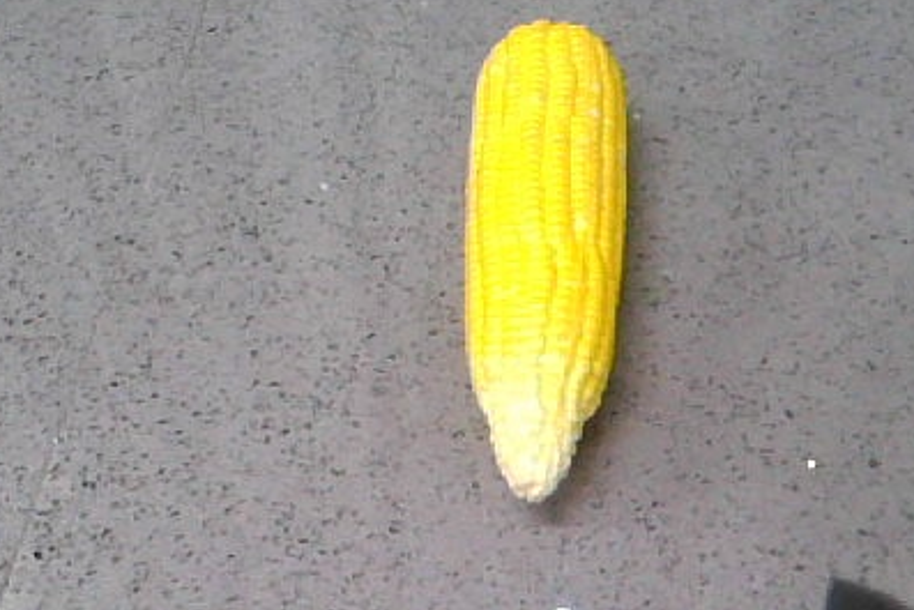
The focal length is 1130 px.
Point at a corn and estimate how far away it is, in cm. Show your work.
Location: (546, 176)
Endpoints: (466, 258), (621, 265)
Apparent size = √((621 − 466)² + (265 − 258)²) = 155 px
Actual size ≈ 4.5 cm
Depth = focal length × actual size ÷ apparent size = 1130 × 4.5 ÷ 155 = 32.8 cm
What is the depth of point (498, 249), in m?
0.324
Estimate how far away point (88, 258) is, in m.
0.382
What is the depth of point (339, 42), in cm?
45.7
